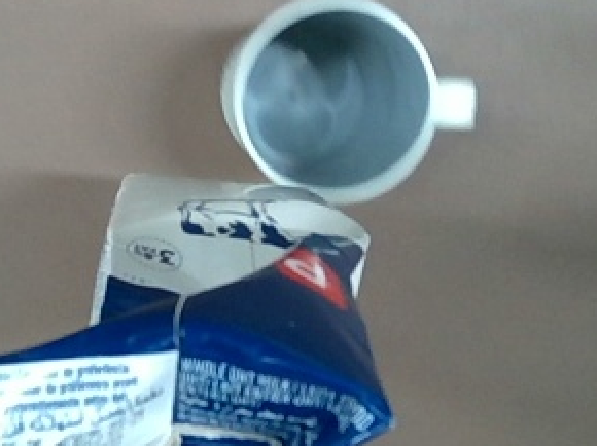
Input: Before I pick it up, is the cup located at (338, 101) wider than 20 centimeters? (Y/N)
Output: N
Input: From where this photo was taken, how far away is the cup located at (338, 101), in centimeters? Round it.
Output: That's 41 centimeters.
